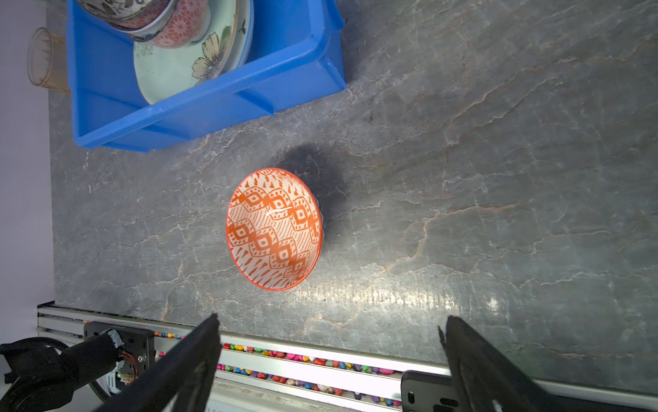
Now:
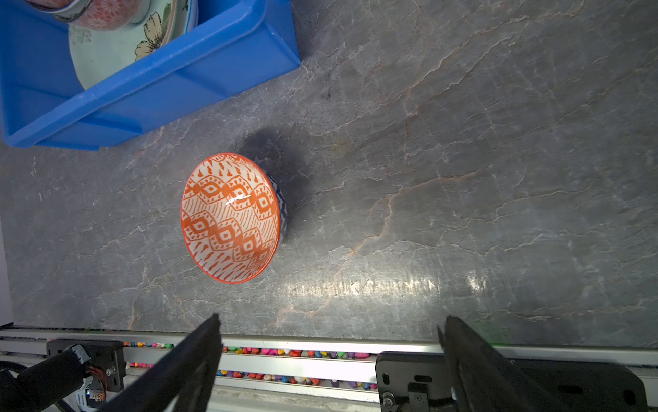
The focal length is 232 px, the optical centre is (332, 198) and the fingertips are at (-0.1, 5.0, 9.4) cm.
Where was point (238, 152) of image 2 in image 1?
[281, 166]
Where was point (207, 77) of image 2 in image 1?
[260, 96]
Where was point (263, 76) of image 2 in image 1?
[309, 96]
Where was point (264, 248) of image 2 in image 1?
[299, 258]
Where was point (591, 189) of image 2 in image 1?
[636, 232]
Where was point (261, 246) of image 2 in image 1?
[296, 256]
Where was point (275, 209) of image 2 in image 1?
[312, 223]
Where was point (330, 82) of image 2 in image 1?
[373, 107]
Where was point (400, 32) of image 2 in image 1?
[446, 65]
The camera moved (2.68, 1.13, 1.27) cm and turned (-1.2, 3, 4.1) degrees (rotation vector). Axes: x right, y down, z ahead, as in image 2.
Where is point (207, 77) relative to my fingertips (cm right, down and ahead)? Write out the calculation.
Match in image 1: (260, 96)
Lens distortion: small
Corrected for the turn = (260, 96) rotated by (1.2, -3, -4.1) degrees = (238, 94)
Parallax in x = 238 − 207 = 31 px
Pixels from centre = 238 − 332 = -94 px
Depth = (focal length × move right − pixels from centre × move ahead) / parallax = (232 × 2.68 − (-94) × 1.27) / 31 = (621.76 − (-119.38)) / 31 = 741.14 / 31 = 23.9 cm
Right of the camera ≈ -12.9 cm
Down from the camera ≈ -11.7 cm
From the fingertips = (right, down, depth) − fingertips = (-12.9, -11.7, 23.9) − (-0.1, 5.0, 9.4) = (-12.8, -16.7, 14.5) cm
Is that point where the fingertips would close? no
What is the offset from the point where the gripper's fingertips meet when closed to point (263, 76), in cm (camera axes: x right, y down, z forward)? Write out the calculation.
Match in image 1: (309, 96)
Lens distortion: small
Corrected for the turn = (309, 96) rotated by (1.2, -3, -4.1) degrees = (289, 92)
Parallax in x = 289 − 263 = 26 px
Pixels from centre = 289 − 332 = -43 px
Depth = (focal length × move right − pixels from centre × move ahead) / parallax = (232 × 2.68 − (-43) × 1.27) / 26 = (621.76 − (-54.61)) / 26 = 676.37 / 26 = 26.0 cm
Right of the camera ≈ -7.8 cm
Down from the camera ≈ -12.9 cm
From the fingertips = (right, down, depth) − fingertips = (-7.8, -12.9, 26.0) − (-0.1, 5.0, 9.4) = (-7.7, -17.9, 16.6) cm
Is that point where the fingertips would close? no
